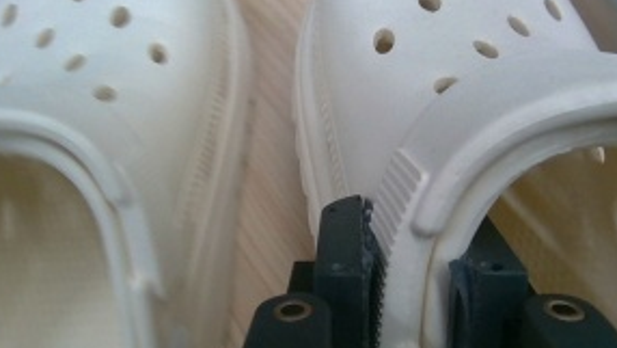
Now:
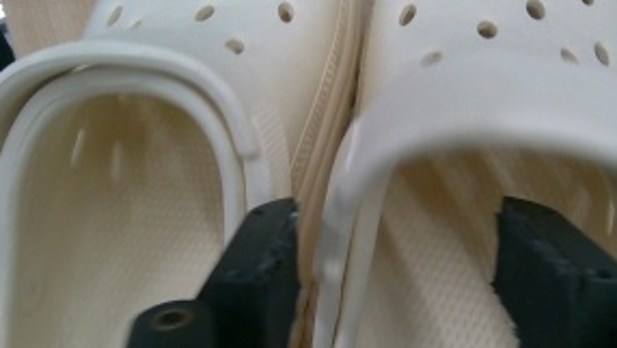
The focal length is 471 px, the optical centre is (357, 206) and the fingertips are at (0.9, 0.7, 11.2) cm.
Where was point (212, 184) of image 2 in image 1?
[97, 232]
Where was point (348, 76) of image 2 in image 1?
[241, 107]
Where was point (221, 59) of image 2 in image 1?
[87, 111]
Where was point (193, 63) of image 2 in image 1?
[46, 121]
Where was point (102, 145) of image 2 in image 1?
out of view
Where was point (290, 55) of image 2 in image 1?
[166, 96]
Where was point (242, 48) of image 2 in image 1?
[114, 95]
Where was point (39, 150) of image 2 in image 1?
out of view
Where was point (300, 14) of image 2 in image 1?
[175, 53]
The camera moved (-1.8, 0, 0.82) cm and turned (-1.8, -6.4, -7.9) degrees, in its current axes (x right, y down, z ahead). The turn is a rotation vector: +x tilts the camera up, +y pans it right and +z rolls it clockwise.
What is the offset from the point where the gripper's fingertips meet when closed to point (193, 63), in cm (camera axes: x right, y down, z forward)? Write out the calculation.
In image 1: (46, 121)
Lens distortion: small
With the camera's turn undone = (46, 121) rotated by (1.8, 6.4, 7.9) degrees = (129, 75)
Shift in x = 129 − 193 = -64 px
Pixels from centre = 129 − 357 = -228 px
Depth = (focal length × move right − pixels from centre × move ahead) ÷ shift = (471 × (-1.8) − (-228) × 0.82) ÷ (-64) = (-847.8 − (-186.96)) ÷ (-64) = -660.84 ÷ (-64) = 10.3 cm
Right of the camera = (x − centre x) × depth ÷ focal length = (193 − 357) × 10.3 ÷ 471 = -3.6 cm
Down from the camera = (y − centre y) × depth ÷ focal length = (63 − 206) × 10.3 ÷ 471 = -3.1 cm
From the fingertips = (right, down, depth) − fingertips = (-3.6, -3.1, 10.3) − (0.9, 0.7, 11.2) = (-4.5, -3.8, -0.9) cm
Is that point where the fingertips would close? no
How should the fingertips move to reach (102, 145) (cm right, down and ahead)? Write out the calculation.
In image 1: out of view, so can't triangulate
Estimated depth ≈ 18.1 cm
Right of the camera = (x − centre x) × depth ÷ focal length = (102 − 357) × 18.1 ÷ 471 = -9.8 cm
Down from the camera = (y − centre y) × depth ÷ focal length = (145 − 206) × 18.1 ÷ 471 = -2.3 cm
From the fingertips = (right, down, depth) − fingertips = (-9.8, -2.3, 18.1) − (0.9, 0.7, 11.2) = (-10.7, -3.0, 6.9) cm
Is that point where the fingertips would close? no
